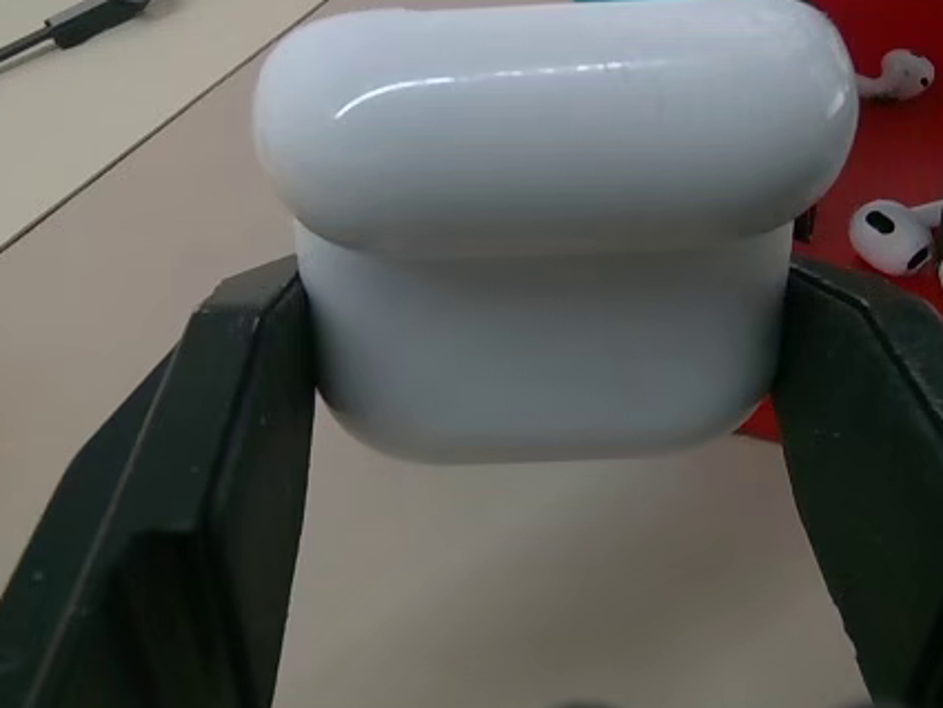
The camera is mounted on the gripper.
Question: So how far away from us is the glossy white pebble-shaped case in this picture? Report lengths in m. Answer in JSON.
Answer: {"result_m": 0.071}

Question: What's the glossy white pebble-shaped case's width? Report lengths in m. Answer in JSON.
Answer: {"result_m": 0.046}

